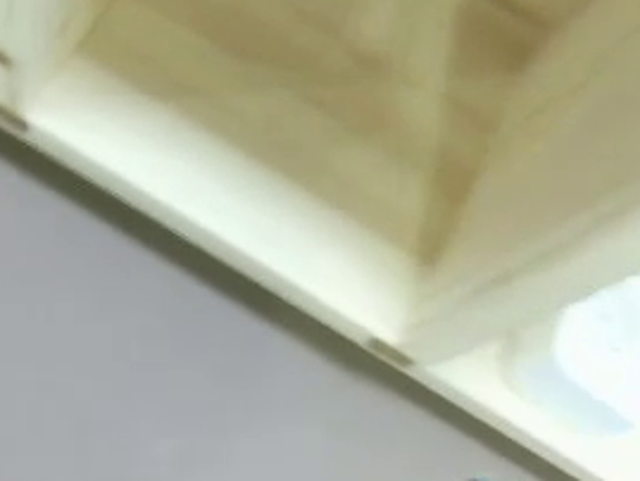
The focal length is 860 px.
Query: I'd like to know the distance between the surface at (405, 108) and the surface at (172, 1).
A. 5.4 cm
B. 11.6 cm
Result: B
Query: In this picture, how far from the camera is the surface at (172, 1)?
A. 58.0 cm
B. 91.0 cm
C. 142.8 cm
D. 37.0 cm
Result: D
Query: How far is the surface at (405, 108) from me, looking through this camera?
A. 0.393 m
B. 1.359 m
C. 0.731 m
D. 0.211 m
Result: A
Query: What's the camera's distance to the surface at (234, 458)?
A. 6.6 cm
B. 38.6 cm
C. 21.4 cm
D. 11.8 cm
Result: B
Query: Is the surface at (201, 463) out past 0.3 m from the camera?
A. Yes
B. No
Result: A
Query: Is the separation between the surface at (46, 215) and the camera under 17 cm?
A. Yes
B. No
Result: B
